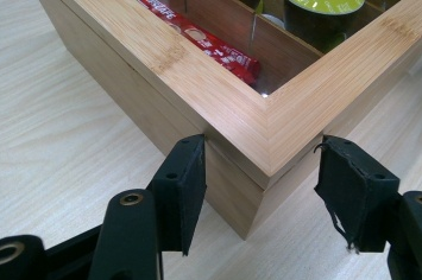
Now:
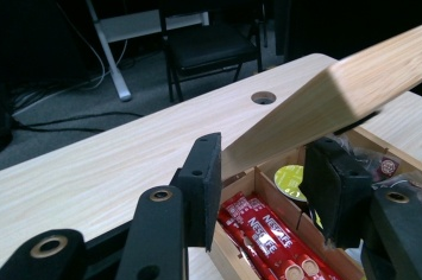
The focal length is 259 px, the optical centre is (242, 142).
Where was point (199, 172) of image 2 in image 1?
on the gripper
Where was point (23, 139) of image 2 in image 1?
out of view
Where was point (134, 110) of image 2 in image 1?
hidden
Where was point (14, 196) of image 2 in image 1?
out of view
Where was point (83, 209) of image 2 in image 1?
out of view
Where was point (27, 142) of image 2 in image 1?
out of view
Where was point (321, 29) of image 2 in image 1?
out of view
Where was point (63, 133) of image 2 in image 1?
out of view
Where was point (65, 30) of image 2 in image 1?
out of view
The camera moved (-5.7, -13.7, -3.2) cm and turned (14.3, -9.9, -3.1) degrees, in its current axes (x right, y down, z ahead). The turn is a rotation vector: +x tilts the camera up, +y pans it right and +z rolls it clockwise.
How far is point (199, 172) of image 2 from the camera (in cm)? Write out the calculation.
Same point in image 1: it moves with the camera, so can't triangulate
Estimated depth ≈ 7.9 cm
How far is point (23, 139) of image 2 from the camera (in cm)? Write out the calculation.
Same point in image 1: out of view, so can't triangulate
Estimated depth ≈ 138.4 cm
